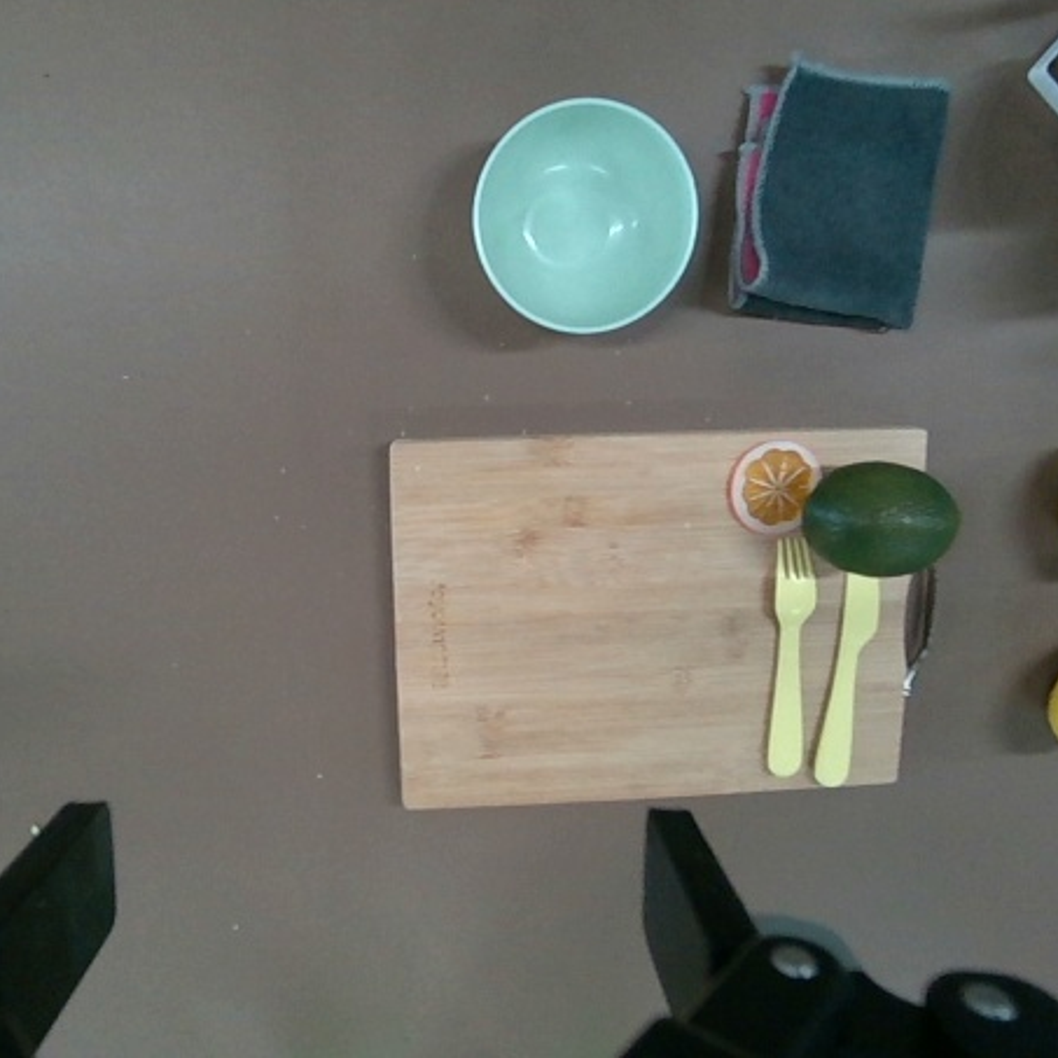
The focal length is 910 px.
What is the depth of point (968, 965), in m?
0.643
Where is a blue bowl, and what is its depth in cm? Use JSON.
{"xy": [585, 204], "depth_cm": 51.2}
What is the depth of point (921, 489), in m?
0.498
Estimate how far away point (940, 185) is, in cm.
53.4
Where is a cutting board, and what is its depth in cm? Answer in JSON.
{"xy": [585, 592], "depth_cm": 55.7}
